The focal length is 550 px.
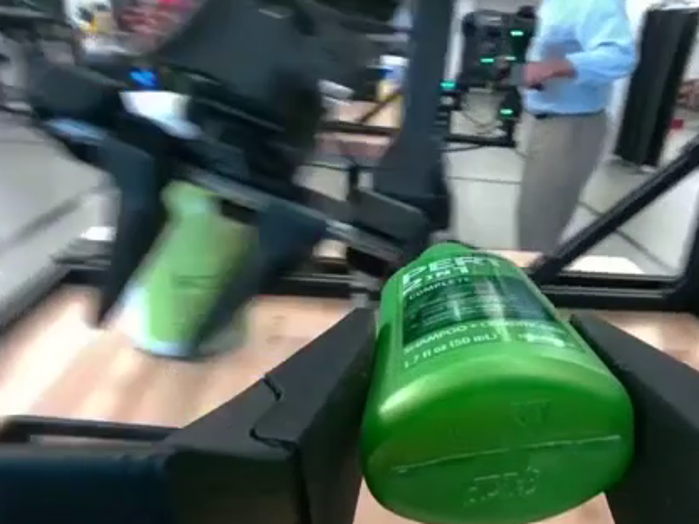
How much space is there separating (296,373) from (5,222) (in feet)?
12.196

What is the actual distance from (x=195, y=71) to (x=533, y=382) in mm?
198

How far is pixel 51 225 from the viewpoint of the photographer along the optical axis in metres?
3.270

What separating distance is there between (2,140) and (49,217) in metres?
2.041

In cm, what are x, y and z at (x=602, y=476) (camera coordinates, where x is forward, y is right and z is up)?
(7.4, 3.6, -3.1)

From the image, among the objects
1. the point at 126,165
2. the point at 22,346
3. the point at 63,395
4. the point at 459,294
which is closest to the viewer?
the point at 459,294

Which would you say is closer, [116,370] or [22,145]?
[116,370]

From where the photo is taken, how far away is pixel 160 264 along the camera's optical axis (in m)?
0.468

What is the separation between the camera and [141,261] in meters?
0.259

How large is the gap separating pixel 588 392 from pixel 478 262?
41mm

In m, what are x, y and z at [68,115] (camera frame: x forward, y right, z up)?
(0.249, -0.119, 0.063)

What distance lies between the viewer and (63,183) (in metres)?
3.989

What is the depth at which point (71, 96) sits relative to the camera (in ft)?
0.816

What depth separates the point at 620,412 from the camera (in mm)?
70

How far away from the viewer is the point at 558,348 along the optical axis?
7.4cm

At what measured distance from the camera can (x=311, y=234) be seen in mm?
247

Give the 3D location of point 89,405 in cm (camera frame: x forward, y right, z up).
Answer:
(44.0, -19.3, -10.8)

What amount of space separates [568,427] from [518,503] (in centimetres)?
1.5

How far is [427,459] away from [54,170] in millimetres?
4736

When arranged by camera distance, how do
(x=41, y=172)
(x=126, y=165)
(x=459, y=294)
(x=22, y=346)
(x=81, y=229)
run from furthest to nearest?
(x=41, y=172) > (x=81, y=229) > (x=22, y=346) > (x=126, y=165) > (x=459, y=294)

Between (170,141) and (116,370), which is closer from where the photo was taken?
(170,141)

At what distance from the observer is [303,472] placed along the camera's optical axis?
6.3 centimetres

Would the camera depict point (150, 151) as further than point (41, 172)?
No
